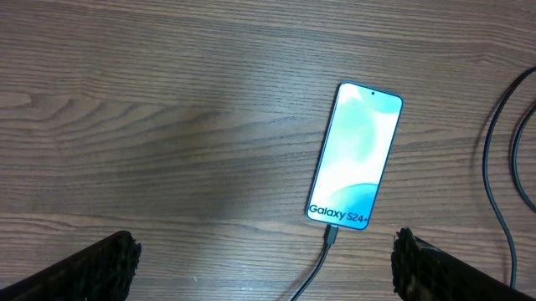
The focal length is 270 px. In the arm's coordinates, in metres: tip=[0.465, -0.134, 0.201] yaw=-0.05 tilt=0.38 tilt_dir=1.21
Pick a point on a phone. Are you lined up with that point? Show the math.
Phone: pixel (367, 108)
Spot straight below the gripper: (245, 163)
Gap right in the picture ≈ 0.132 m
Gap up in the picture ≈ 0.062 m
Picture right, in the arm's axes = (cos(yaw), sin(yaw)) = (cos(-0.05), sin(-0.05)) = (0.999, -0.050)
Picture up, in the arm's axes = (-sin(yaw), cos(yaw)) = (0.050, 0.999)
Move = gap right × picture right + gap up × picture up = 0.132 × (0.999, -0.050) + 0.062 × (0.050, 0.999) = (0.135, 0.055) m
Target = tip + move = (0.465, -0.134) + (0.135, 0.055) = (0.600, -0.079) m
Length of the move = √(0.135² + 0.055²) = 0.146 m
Lined up (within 0.02 m)? 0.146 ≥ 0.02, so no
